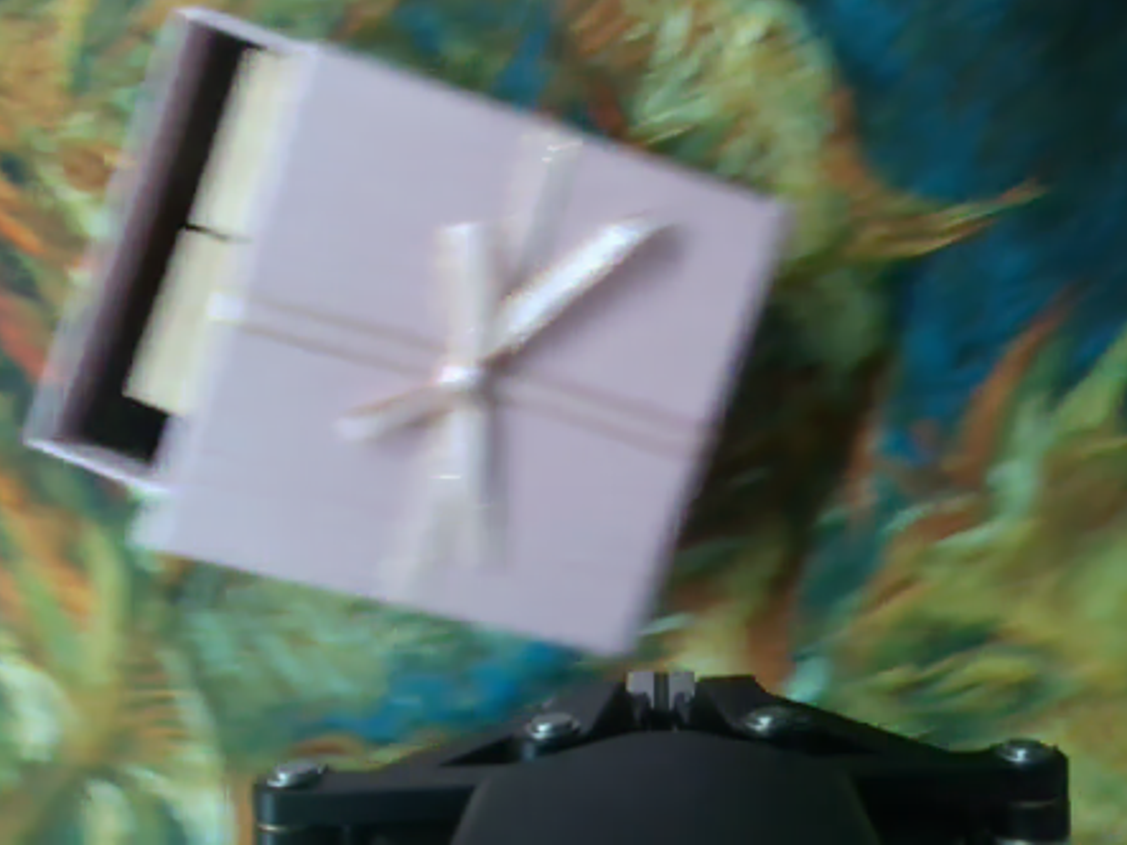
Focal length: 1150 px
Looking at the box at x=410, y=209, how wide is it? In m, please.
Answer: About 0.202 m, judging by the image.
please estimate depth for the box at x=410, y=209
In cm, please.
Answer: It's 33.1 cm away.
